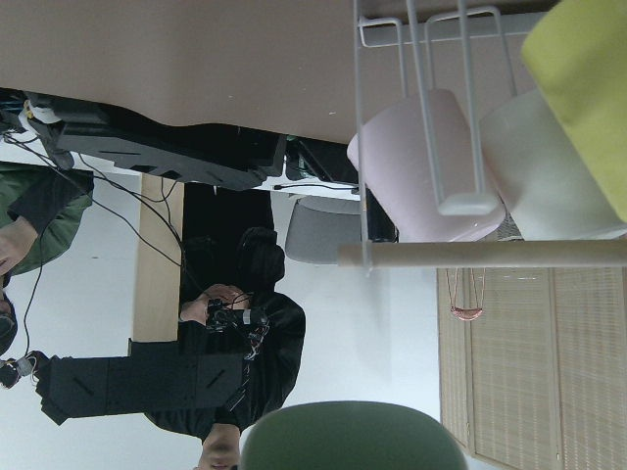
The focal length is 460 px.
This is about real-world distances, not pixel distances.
The direct distance between the point at (277, 304) and the point at (131, 351) works out to 63.4 cm.
Taking depth into account, the point at (185, 110) and the point at (144, 209) are 61.0 cm apart.
The estimated depth of the point at (317, 220) from the camera is 199.9 cm.
Checking the point at (277, 304) against the point at (588, 197), the farther from the camera turns out to be the point at (277, 304).
Between the point at (202, 115) and the point at (131, 351), the one lying at greater depth is the point at (131, 351).
By my estimate, the point at (144, 209) is 100.5 cm from the camera.
